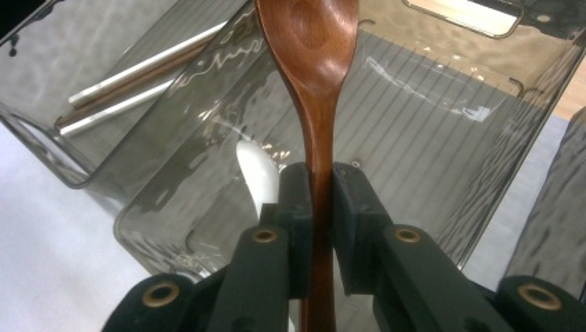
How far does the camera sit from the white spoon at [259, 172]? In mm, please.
approx. 209 mm

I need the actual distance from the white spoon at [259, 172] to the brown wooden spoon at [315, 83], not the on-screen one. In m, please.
approx. 0.133 m

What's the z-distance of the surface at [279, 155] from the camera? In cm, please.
approx. 24.3 cm

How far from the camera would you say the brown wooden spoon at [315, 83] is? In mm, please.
approx. 82 mm

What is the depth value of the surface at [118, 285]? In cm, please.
approx. 22.7 cm

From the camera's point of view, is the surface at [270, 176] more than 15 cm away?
yes

